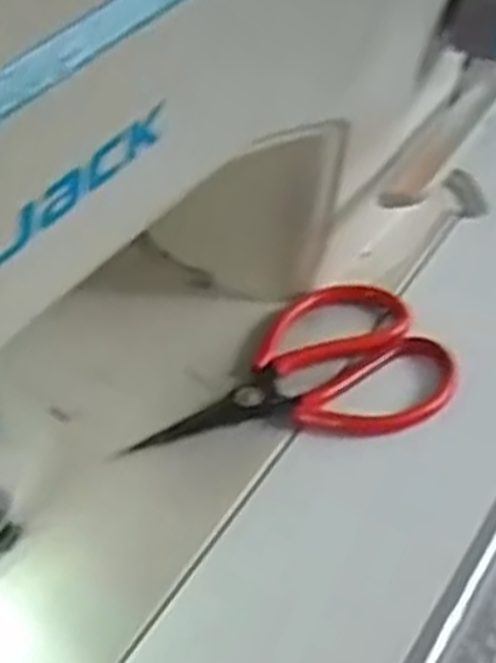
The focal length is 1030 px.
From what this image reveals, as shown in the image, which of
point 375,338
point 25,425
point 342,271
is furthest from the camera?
point 342,271

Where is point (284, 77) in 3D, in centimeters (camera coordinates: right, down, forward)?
(1.4, -9.8, 41.3)

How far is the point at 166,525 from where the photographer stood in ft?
1.437

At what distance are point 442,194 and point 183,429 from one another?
23.0 centimetres

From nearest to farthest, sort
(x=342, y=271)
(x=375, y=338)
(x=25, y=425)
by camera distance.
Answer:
(x=25, y=425)
(x=375, y=338)
(x=342, y=271)

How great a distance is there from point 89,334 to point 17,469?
0.302 feet

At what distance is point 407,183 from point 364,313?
8.0cm

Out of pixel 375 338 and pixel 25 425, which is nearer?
pixel 25 425

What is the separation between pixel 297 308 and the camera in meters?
0.513

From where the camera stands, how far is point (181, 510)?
443 mm

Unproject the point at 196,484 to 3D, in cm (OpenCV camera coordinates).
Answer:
(-2.3, 6.8, 45.2)

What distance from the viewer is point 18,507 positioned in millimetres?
427

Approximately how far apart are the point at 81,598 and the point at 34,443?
3.04 inches

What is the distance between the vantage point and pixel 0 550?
1.357 ft

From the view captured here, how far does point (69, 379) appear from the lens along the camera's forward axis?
1.587ft

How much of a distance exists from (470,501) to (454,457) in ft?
0.090

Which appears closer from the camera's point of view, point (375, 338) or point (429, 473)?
point (375, 338)

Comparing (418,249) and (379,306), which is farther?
(418,249)

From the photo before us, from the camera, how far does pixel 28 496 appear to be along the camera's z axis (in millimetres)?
429

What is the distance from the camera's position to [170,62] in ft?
1.192

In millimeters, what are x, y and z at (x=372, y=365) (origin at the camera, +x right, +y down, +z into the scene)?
(59, 17, 499)

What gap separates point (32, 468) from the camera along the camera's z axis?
0.438m

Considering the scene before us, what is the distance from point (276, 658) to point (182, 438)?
0.177 metres
